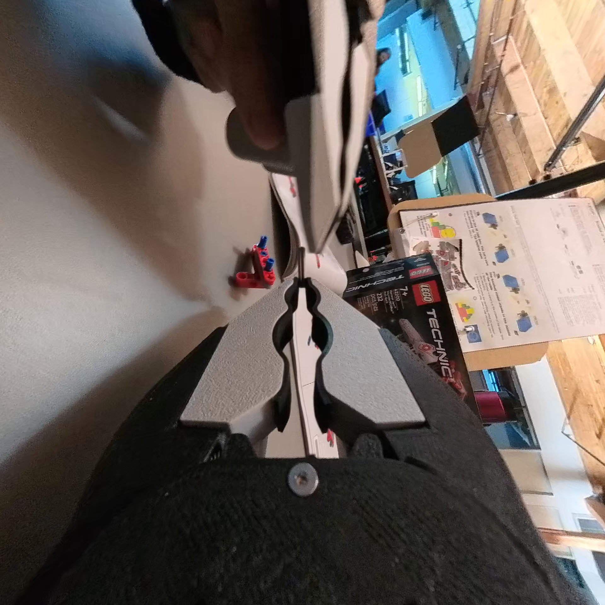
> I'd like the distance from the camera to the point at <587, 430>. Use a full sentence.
Looking through the camera, the point at <587, 430> is about 4881 mm away.
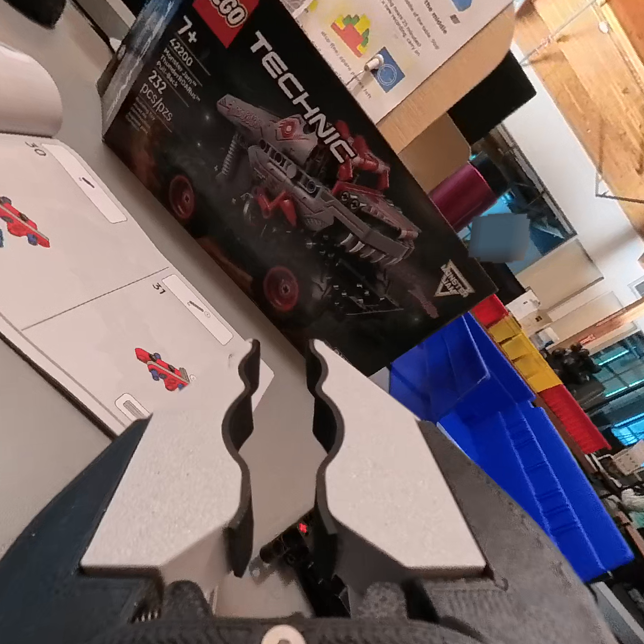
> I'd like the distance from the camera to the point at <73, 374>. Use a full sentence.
Looking through the camera, the point at <73, 374> is about 145 mm away.
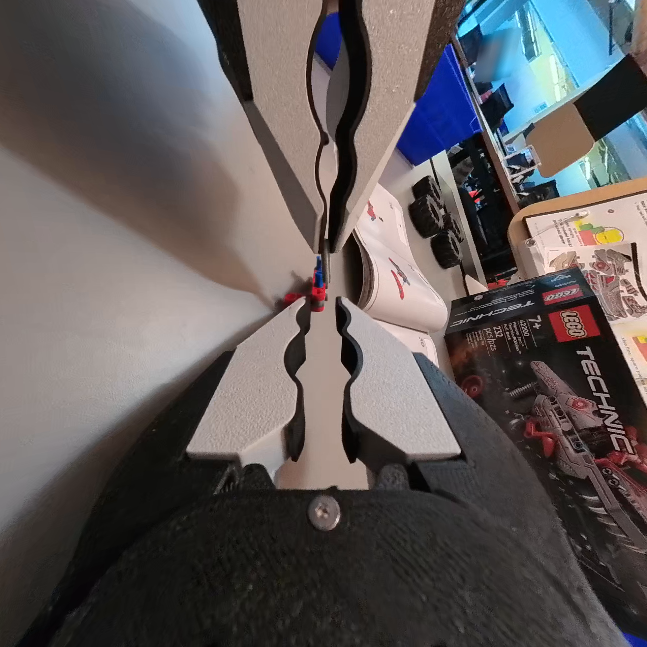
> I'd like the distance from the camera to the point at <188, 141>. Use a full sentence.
Looking through the camera, the point at <188, 141> is about 152 mm away.
